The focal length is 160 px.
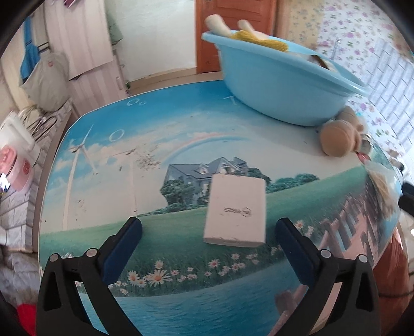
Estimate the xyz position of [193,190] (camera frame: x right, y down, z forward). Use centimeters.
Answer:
(-1.2, 1.4, 13.1)

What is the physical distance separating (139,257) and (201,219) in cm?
5.6

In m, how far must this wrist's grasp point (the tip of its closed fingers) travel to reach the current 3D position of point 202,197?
0.016

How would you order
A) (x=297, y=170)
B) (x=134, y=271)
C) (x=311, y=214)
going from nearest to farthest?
1. (x=134, y=271)
2. (x=311, y=214)
3. (x=297, y=170)

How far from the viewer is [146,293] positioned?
0.274 ft

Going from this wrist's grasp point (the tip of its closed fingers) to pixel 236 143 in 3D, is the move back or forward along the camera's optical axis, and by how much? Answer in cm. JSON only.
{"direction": "forward", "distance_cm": 3.2}

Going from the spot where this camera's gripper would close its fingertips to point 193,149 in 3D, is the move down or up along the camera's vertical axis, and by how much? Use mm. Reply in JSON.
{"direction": "up", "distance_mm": 58}

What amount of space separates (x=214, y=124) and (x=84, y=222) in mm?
176

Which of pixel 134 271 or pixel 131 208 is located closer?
pixel 134 271

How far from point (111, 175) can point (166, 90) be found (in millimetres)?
173

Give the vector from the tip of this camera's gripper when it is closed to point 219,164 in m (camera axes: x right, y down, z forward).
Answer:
(0.011, -0.043, 0.016)

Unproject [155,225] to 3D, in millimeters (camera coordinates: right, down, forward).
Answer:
(-41, 41, 114)

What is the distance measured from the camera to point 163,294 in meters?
0.084

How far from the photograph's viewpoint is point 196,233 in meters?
0.111

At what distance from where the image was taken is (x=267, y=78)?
0.431 feet

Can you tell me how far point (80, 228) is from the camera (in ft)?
0.350

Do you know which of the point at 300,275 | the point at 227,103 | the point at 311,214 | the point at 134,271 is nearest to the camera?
the point at 300,275

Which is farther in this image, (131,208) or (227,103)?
(227,103)

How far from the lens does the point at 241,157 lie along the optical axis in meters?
0.152

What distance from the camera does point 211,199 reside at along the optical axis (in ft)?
0.330

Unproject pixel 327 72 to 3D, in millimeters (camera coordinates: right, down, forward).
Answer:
(96, -82, 82)

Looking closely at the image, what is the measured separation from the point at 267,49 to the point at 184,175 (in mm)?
132

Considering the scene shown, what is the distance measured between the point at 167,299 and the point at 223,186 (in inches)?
3.57

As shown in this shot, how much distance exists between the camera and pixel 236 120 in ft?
0.603

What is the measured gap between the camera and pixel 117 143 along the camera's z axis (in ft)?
0.543

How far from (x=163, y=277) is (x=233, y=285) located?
4.9 cm

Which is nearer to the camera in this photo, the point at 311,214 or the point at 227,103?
the point at 311,214
